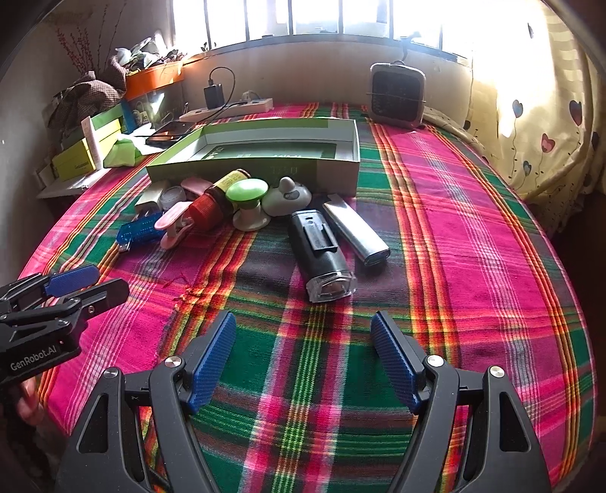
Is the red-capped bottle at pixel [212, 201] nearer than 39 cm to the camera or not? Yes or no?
yes
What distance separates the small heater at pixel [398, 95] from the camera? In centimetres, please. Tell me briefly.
About 34.6 cm.
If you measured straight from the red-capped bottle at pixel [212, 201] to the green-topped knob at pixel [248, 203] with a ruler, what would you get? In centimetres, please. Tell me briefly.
Around 3.2 cm.
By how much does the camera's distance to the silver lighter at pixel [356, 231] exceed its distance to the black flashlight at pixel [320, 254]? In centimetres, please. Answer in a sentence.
My estimate is 2.7 cm.
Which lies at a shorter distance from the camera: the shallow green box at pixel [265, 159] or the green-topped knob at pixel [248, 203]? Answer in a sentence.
The green-topped knob is the nearer one.
